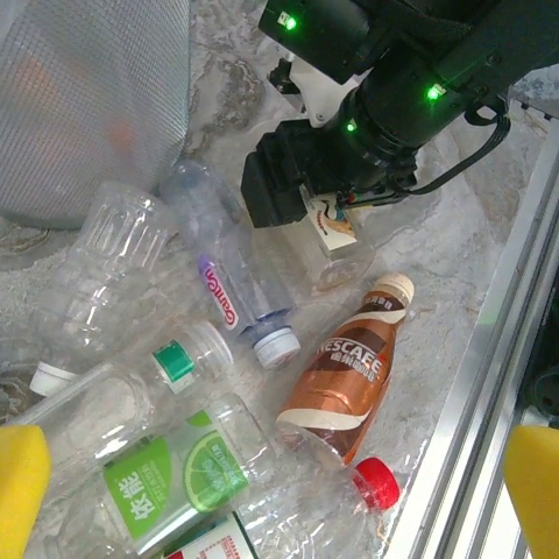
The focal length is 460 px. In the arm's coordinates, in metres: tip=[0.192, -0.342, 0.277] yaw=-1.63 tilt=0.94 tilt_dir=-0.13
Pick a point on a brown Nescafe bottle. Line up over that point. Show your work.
Brown Nescafe bottle: pixel (331, 407)
Going straight down, the gripper lands at: (240, 502)
Offset right in the picture: about 0.056 m
Offset up in the picture: about 0.054 m
Picture right, in the arm's axes = (cos(yaw), sin(yaw)) = (cos(-1.63), sin(-1.63)) = (-0.059, -0.998)
Picture up, in the arm's axes = (-sin(yaw), cos(yaw)) = (0.998, -0.059)
Move = offset right * picture right + offset up * picture up = 0.056 * (-0.059, -0.998) + 0.054 * (0.998, -0.059) = (0.051, -0.059) m
Target = tip + move = (0.192, -0.342) + (0.051, -0.059) = (0.243, -0.401) m
Distance to move = sqrt(0.051^2 + (-0.059)^2) = 0.078 m
Lined up to begin with (within 0.02 m)? 0.078 >= 0.02, so no
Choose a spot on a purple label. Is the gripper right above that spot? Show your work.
Purple label: pixel (207, 270)
Going straight down, the gripper lands at: (240, 502)
Offset right in the picture: about -0.031 m
Offset up in the picture: about 0.160 m
Picture right, in the arm's axes = (cos(yaw), sin(yaw)) = (cos(-1.63), sin(-1.63)) = (-0.059, -0.998)
Picture up, in the arm's axes = (-sin(yaw), cos(yaw)) = (0.998, -0.059)
Move = offset right * picture right + offset up * picture up = -0.031 * (-0.059, -0.998) + 0.160 * (0.998, -0.059) = (0.162, 0.021) m
Target = tip + move = (0.192, -0.342) + (0.162, 0.021) = (0.354, -0.321) m
Distance to move = sqrt(0.162^2 + 0.021^2) = 0.163 m
Lined up (within 0.02 m)? 0.163 >= 0.02, so no
